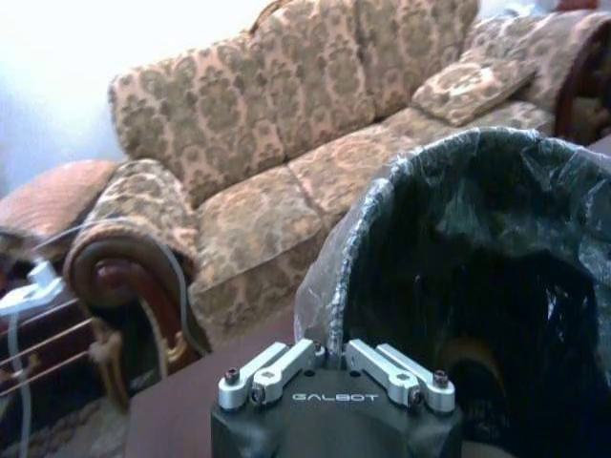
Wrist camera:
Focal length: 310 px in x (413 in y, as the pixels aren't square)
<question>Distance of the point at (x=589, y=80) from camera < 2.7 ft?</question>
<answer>No.</answer>
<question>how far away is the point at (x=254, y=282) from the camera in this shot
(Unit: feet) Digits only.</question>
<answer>3.8</answer>
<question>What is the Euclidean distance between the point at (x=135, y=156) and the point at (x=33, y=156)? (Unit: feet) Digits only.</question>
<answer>2.1</answer>
